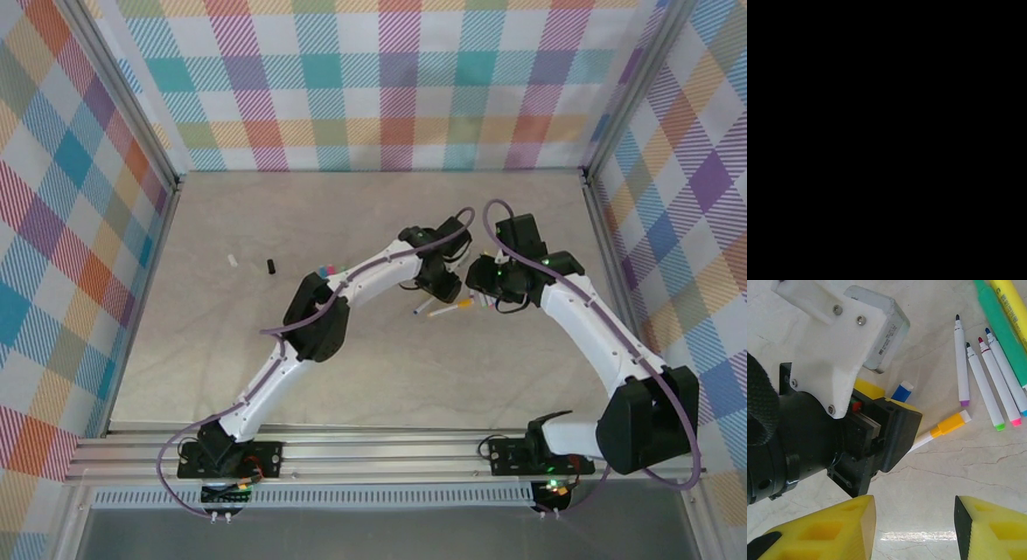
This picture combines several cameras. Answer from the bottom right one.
Q: Which way in the onboard image, up or down, gets the tool pointing at the green highlighter at (1007, 341)?
A: up
Q: Check whether the orange-yellow cap at (946, 424) sits less than 17 cm away from the jaw tips. Return a boolean.
A: True
Q: For the next grasp on the green highlighter at (1007, 341), shift left or shift right?
A: right
